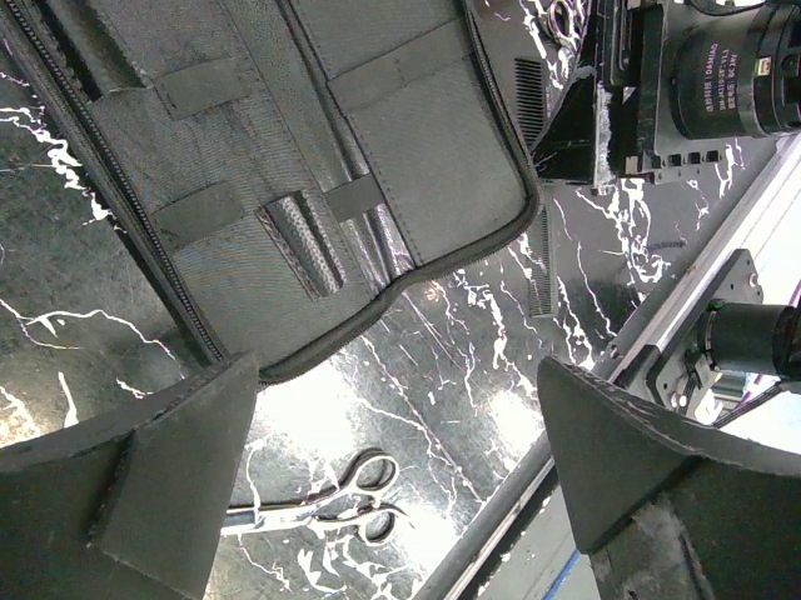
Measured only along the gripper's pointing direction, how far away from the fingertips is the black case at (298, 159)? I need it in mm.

135

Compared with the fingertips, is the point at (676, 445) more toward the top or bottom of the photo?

bottom

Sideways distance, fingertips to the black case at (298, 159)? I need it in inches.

2.0 left

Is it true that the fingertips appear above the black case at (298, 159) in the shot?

no

